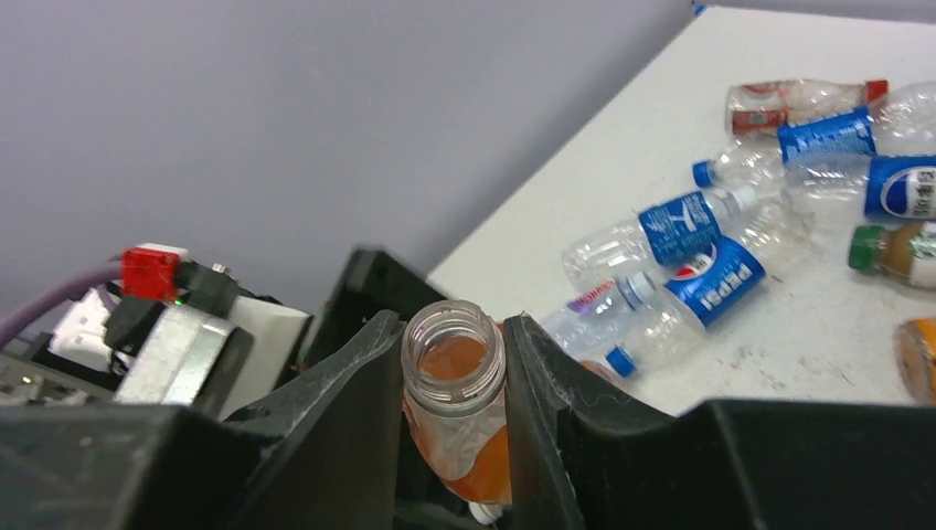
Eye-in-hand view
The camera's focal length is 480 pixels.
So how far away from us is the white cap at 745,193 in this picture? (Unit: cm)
49.2 cm
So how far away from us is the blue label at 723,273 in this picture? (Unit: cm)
45.1 cm
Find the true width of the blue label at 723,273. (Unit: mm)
75 mm
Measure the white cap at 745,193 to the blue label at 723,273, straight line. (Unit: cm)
10.2 cm
